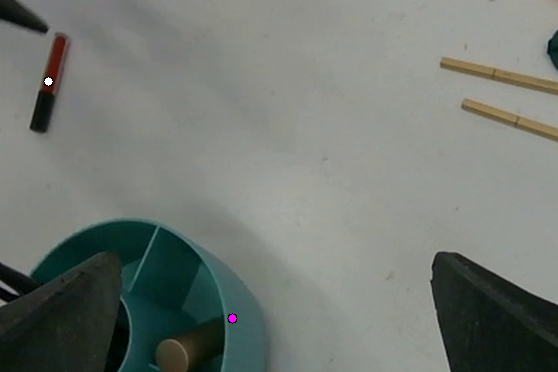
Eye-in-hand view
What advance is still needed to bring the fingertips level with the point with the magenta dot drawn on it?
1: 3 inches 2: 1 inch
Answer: 1: 3 inches
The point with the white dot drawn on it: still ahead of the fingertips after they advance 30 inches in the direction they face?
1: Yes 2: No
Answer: 2: No
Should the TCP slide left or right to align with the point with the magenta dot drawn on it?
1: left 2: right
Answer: 1: left
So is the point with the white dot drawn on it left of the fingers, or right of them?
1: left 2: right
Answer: 1: left
